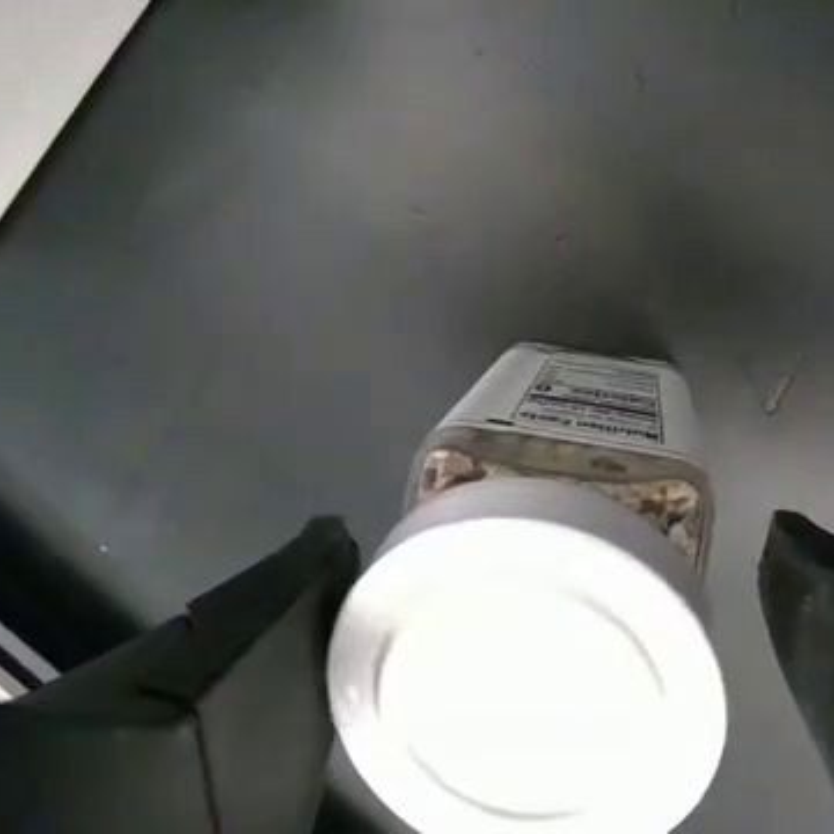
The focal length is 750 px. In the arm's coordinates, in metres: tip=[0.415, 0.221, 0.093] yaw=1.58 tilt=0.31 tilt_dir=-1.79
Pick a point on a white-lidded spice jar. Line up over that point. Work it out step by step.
White-lidded spice jar: at (529, 672)
Going straight down, the gripper lands at: (558, 554)
Error right in the image ≈ 0.004 m
Error up in the image ≈ 0.003 m
Image right, in the arm's axes = (cos(yaw), sin(yaw)) = (cos(1.58), sin(1.58)) = (-0.009, 1.000)
Image up, in the arm's axes = (-sin(yaw), cos(yaw)) = (-1.000, -0.009)
Move = error right · image right + error up · image up = 0.004 · (-0.009, 1.000) + 0.003 · (-1.000, -0.009) = (-0.003, 0.004) m
Goal = tip + move = (0.415, 0.221) + (-0.003, 0.004) = (0.412, 0.225) m
Distance to move = √((-0.003)² + 0.004²) = 0.005 m
Already lined up (within 0.02 m)? 0.005 < 0.02, so yes
